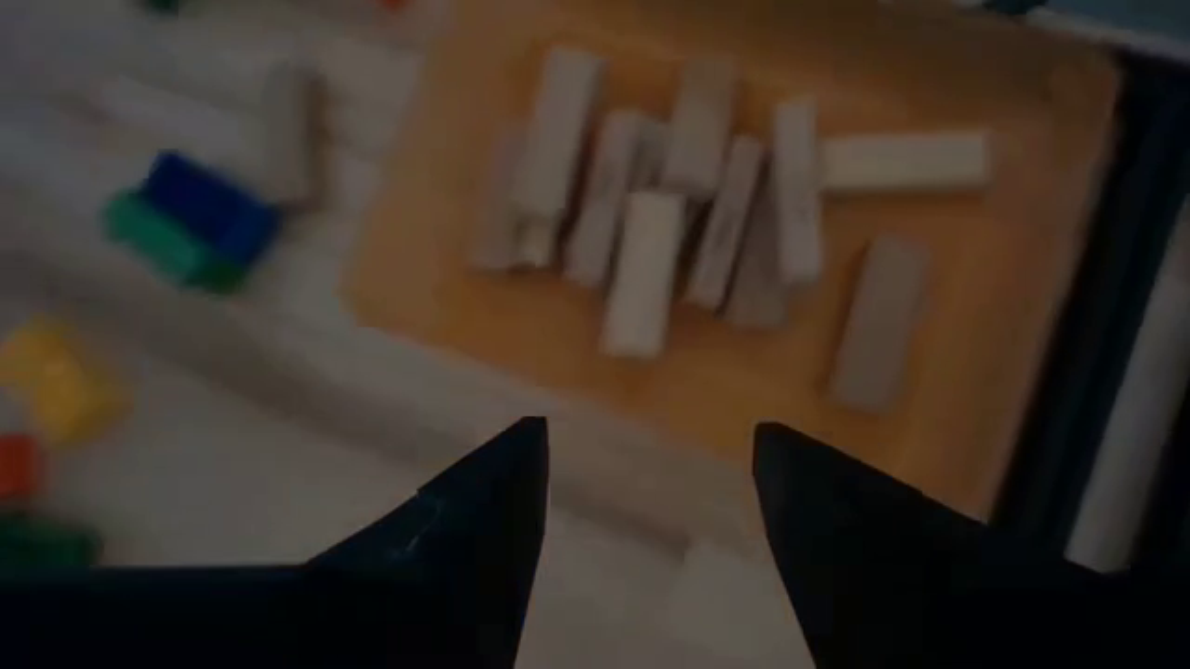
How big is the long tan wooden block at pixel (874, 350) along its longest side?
The actual length of the long tan wooden block at pixel (874, 350) is close to 7.6 cm.
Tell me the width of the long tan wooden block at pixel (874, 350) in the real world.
The long tan wooden block at pixel (874, 350) is roughly 2.8 cm across.
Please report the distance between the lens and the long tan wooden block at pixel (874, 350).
The estimated depth of the long tan wooden block at pixel (874, 350) from the camera is 26.1 cm.
